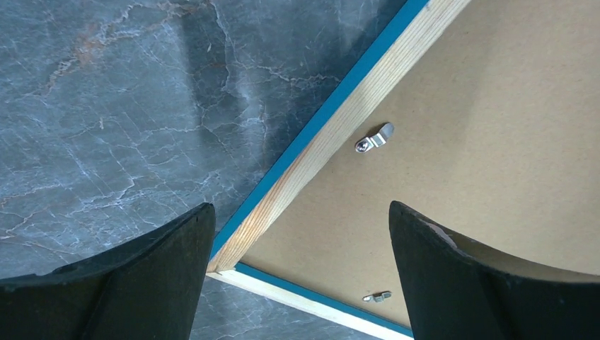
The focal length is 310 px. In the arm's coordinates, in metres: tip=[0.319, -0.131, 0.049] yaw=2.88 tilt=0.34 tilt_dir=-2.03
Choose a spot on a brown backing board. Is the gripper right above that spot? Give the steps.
Brown backing board: pixel (488, 159)
Going straight down, the gripper lands at: (298, 187)
Gap right in the image ≈ 0.112 m
Gap up in the image ≈ 0.007 m
Image right, in the arm's axes = (cos(yaw), sin(yaw)) = (cos(2.88), sin(2.88)) = (-0.966, 0.259)
Image up, in the arm's axes = (-sin(yaw), cos(yaw)) = (-0.259, -0.966)
Move = gap right × image right + gap up × image up = 0.112 × (-0.966, 0.259) + 0.007 × (-0.259, -0.966) = (-0.110, 0.022) m
Goal = tip + move = (0.319, -0.131) + (-0.110, 0.022) = (0.209, -0.109) m
Length of the move = √((-0.110)² + 0.022²) = 0.112 m
Lined up (within 0.02 m)? 0.112 ≥ 0.02, so no
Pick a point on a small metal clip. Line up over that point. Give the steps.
Small metal clip: pixel (371, 142)
Going straight down, the gripper lands at: (298, 187)
Gap right in the image ≈ 0.041 m
Gap up in the image ≈ 0.019 m
Image right, in the arm's axes = (cos(yaw), sin(yaw)) = (cos(2.88), sin(2.88)) = (-0.966, 0.259)
Image up, in the arm's axes = (-sin(yaw), cos(yaw)) = (-0.259, -0.966)
Move = gap right × image right + gap up × image up = 0.041 × (-0.966, 0.259) + 0.019 × (-0.259, -0.966) = (-0.045, -0.008) m
Goal = tip + move = (0.319, -0.131) + (-0.045, -0.008) = (0.274, -0.139) m
Length of the move = √((-0.045)² + (-0.008)²) = 0.046 m
Lined up already (within 0.02 m)? 0.046 ≥ 0.02, so no
